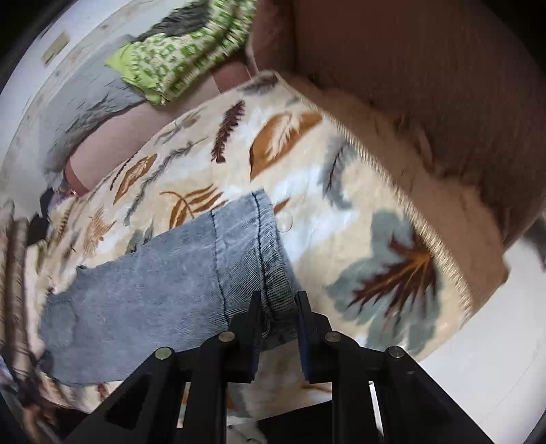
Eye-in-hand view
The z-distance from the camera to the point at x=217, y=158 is 346 mm.
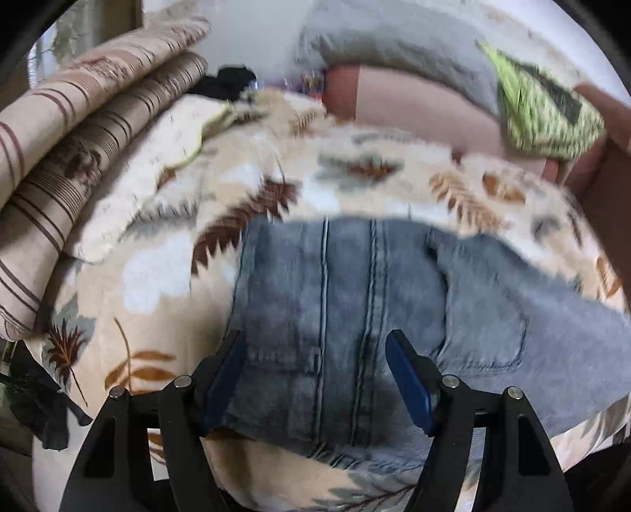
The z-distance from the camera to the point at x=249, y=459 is 126 mm.
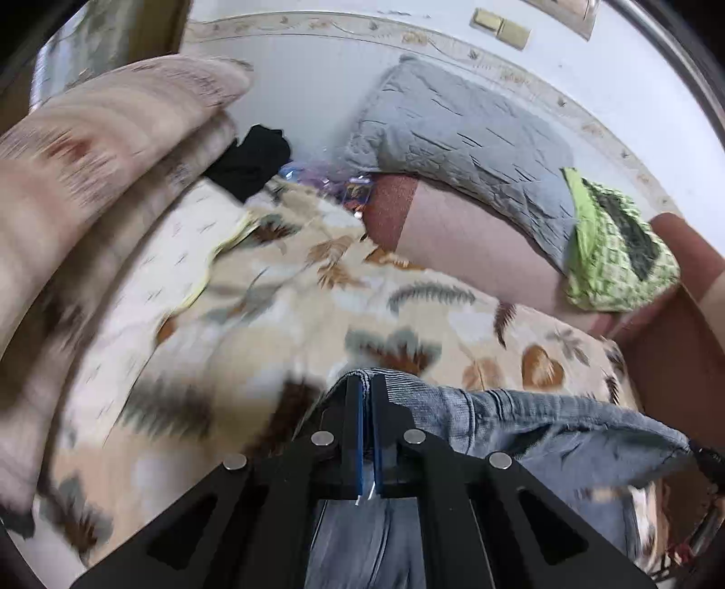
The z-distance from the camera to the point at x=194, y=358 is 285 mm.
